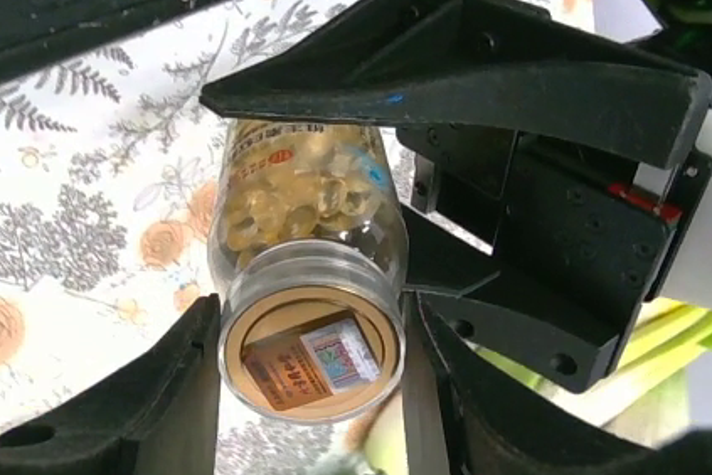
the jar broader than 0.9 in
Answer: Yes.
